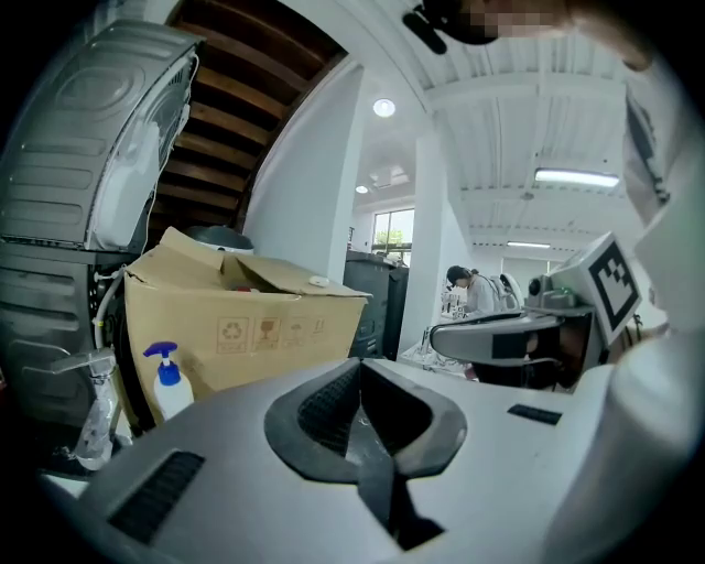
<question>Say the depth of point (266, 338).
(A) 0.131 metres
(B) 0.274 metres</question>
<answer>(B)</answer>
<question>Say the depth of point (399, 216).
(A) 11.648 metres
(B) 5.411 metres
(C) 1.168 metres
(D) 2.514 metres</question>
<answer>(B)</answer>
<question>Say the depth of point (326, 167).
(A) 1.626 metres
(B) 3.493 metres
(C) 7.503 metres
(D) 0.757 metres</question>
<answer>(D)</answer>
